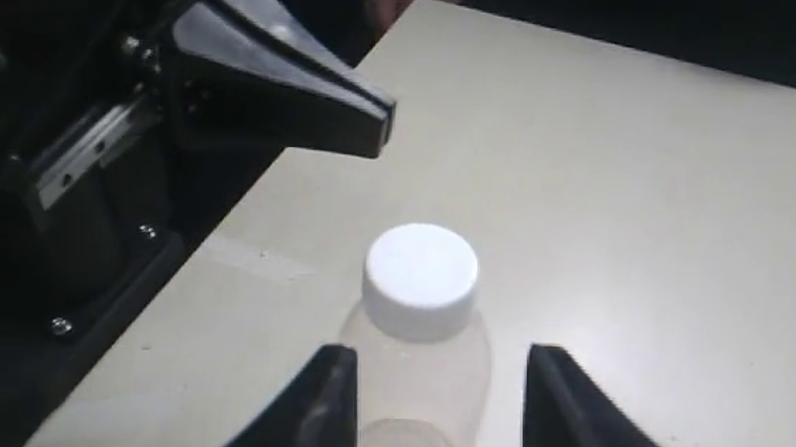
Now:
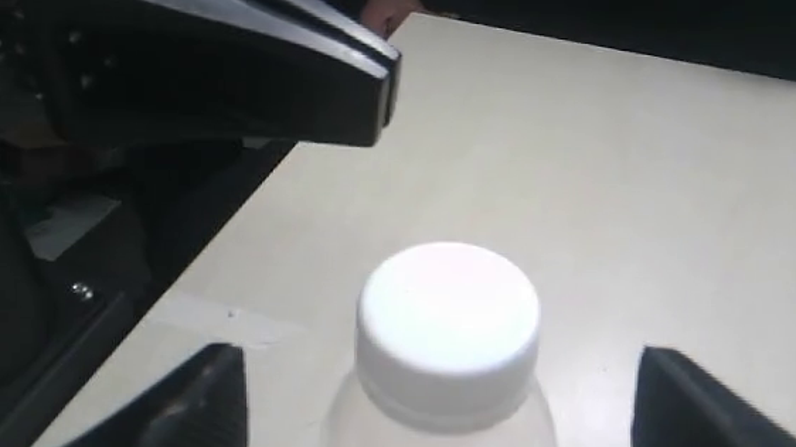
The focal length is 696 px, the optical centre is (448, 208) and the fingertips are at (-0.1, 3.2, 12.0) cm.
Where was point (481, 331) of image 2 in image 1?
[441, 281]
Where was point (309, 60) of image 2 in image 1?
[337, 107]
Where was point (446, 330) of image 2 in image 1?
[419, 280]
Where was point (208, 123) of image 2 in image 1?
[270, 138]
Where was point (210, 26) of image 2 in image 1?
[277, 84]
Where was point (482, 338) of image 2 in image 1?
[441, 286]
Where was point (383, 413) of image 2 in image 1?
[379, 330]
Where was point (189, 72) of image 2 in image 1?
[260, 106]
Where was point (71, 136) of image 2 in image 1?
[177, 143]
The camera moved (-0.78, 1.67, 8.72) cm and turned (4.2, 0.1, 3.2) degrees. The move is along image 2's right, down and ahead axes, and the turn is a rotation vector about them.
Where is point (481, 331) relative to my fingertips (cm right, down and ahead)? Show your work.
Same point in image 1: (441, 281)
Lens distortion: small
Without the rotation = (441, 281) rotated by (-4.2, -0.1, -3.2) degrees = (445, 333)
Parallax in x = 445 − 481 = -36 px
Pixels from centre = 445 − 448 = -3 px
Depth = (focal length × move right − pixels from centre × move ahead) / parallax = (696 × (-0.78) − (-3) × 8.72) / (-36) = (-542.88 − (-26.16)) / (-36) = -516.72 / (-36) = 14.4 cm
Right of the camera = (x − centre x) × depth / focal length = (481 − 448) × 14.4 / 696 = 0.7 cm
Down from the camera = (y − centre y) × depth / focal length = (331 − 208) × 14.4 / 696 = 2.5 cm
From the fingertips = (right, down, depth) − fingertips = (0.7, 2.5, 14.4) − (-0.1, 3.2, 12.0) = (0.8, -0.7, 2.4) cm
Would the fingertips close on that exact spot? no
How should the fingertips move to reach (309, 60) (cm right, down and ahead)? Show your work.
Same point in image 1: (337, 107)
Lens distortion: small
Without the rotation = (337, 107) rotated by (-4.2, -0.1, -3.2) degrees = (333, 165)
Parallax in y = 165 − 60 = 105 px
Pixels from centre = 165 − 208 = -43 px
Depth = (focal length × move down − pixels from centre × move ahead) / parallax = (696 × 1.67 − (-43) × 8.72) / 105 = (1162.32 − (-374.96)) / 105 = 1537.28 / 105 = 14.6 cm
Right of the camera = (x − centre x) × depth / focal length = (309 − 448) × 14.6 / 696 = -2.9 cm
Down from the camera = (y − centre y) × depth / focal length = (60 − 208) × 14.6 / 696 = -3.1 cm
From the fingertips = (right, down, depth) − fingertips = (-2.9, -3.1, 14.6) − (-0.1, 3.2, 12.0) = (-2.8, -6.3, 2.6) cm
Would the fingertips close on that exact spot? no
